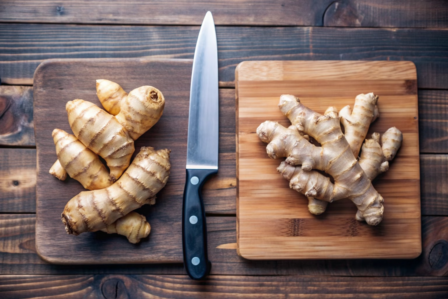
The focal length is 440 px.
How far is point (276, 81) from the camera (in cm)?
52.7
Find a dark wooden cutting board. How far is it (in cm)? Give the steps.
Pixel: (161, 135)
Edges: (107, 263), (113, 58)
Size in pixels = sqrt((113 - 107)^2 + (263 - 58)^2) = 205 px
Actual size ≈ 24.5 cm
Distance = focal length * actual size / size in pixels = 440 * 24.5 / 205 = 52.6 cm
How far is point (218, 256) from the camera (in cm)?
53.1
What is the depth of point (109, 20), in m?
0.546
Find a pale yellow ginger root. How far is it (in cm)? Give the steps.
Pixel: (325, 161)
Edges: (279, 103), (381, 220)
Size in pixels = sqrt((381 - 279)^2 + (220 - 103)^2) = 155 px
Actual size ≈ 17.5 cm
Distance = focal length * actual size / size in pixels = 440 * 17.5 / 155 = 49.7 cm
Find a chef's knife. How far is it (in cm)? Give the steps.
Pixel: (199, 149)
Edges: (194, 278), (208, 11)
Size in pixels = sqrt((208 - 194)^2 + (278 - 11)^2) = 267 px
Actual size ≈ 32.0 cm
Distance = focal length * actual size / size in pixels = 440 * 32.0 / 267 = 52.7 cm
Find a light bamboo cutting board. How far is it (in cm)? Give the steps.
Pixel: (286, 206)
Edges: (322, 61), (328, 257)
Size in pixels = sqrt((328 - 322)^2 + (257 - 61)^2) = 196 px
Actual size ≈ 23.6 cm
Distance = focal length * actual size / size in pixels = 440 * 23.6 / 196 = 53.0 cm
